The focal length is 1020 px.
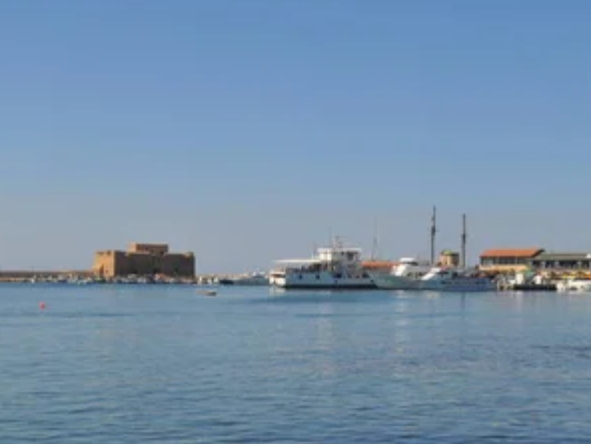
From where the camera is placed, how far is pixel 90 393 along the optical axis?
37.5 m

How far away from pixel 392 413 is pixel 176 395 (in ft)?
29.2

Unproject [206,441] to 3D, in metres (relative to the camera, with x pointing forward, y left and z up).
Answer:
(26.30, 2.24, -5.58)

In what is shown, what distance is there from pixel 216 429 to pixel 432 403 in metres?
8.78

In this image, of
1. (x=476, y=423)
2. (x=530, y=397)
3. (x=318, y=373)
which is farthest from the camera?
(x=318, y=373)

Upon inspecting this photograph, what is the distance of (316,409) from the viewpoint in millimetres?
32615

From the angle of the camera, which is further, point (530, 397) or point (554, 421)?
point (530, 397)

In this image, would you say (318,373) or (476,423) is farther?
(318,373)

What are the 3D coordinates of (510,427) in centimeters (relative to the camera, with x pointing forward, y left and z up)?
(2839, -607, -582)

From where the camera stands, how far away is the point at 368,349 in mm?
59417

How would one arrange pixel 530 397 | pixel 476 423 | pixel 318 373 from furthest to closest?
pixel 318 373
pixel 530 397
pixel 476 423

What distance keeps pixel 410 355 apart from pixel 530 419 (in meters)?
25.0

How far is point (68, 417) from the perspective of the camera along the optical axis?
31.1 m

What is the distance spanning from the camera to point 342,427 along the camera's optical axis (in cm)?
2868

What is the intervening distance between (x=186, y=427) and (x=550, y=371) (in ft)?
73.4

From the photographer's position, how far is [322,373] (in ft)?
147

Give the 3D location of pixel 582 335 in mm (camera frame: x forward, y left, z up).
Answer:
(74978, -21520, -8516)

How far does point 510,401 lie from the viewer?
113ft

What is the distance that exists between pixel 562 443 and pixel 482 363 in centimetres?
2494

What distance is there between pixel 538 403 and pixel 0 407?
17.5m

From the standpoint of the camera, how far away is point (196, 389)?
38.6 metres

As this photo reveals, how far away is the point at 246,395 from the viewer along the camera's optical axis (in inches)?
1438
